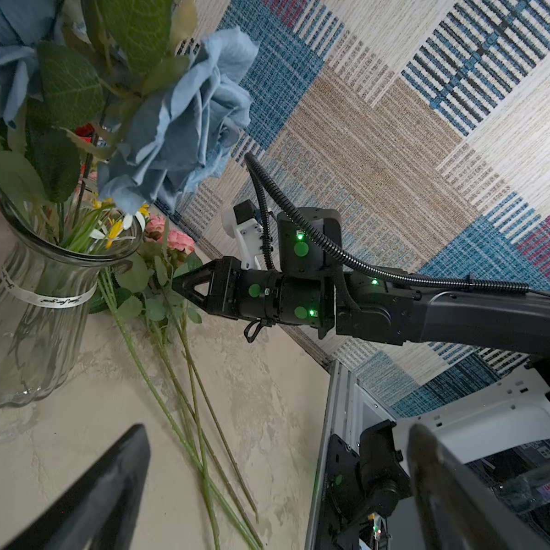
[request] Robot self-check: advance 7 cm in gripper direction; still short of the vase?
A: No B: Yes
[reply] B
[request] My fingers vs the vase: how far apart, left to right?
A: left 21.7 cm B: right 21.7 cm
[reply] A
